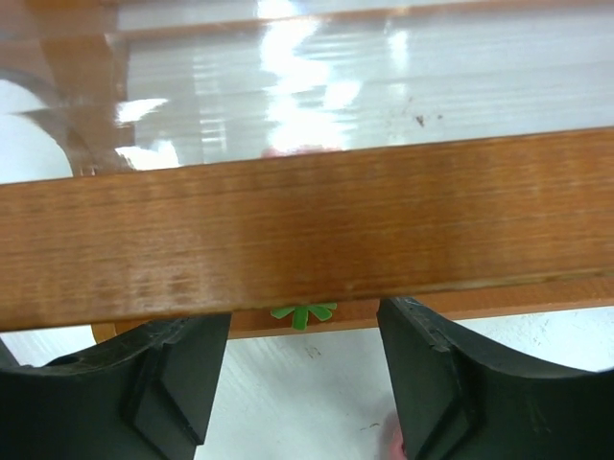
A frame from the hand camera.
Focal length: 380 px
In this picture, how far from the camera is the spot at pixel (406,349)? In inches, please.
4.3 inches
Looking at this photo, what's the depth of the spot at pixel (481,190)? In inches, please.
2.0 inches
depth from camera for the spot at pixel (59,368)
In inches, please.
2.7 inches
